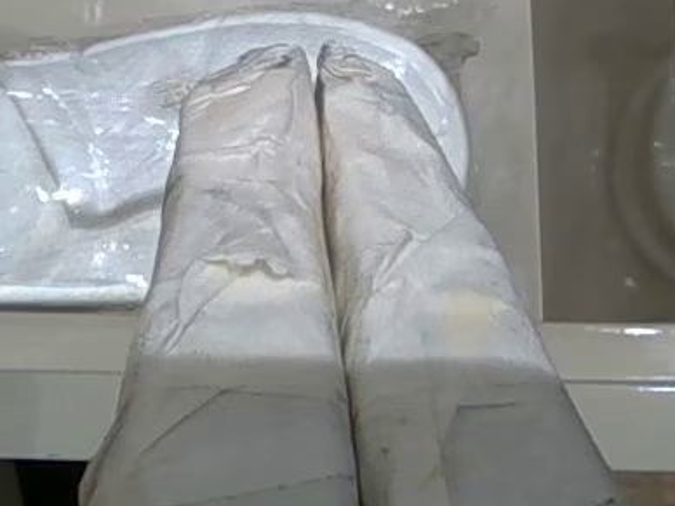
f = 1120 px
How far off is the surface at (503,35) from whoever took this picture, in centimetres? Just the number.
43.1
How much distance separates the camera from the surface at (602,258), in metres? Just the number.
0.352
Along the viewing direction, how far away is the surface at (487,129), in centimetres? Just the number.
42.4
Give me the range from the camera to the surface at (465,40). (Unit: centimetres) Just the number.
42.7
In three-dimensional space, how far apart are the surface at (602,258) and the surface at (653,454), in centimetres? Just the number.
14.0
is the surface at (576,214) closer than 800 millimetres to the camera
Yes.
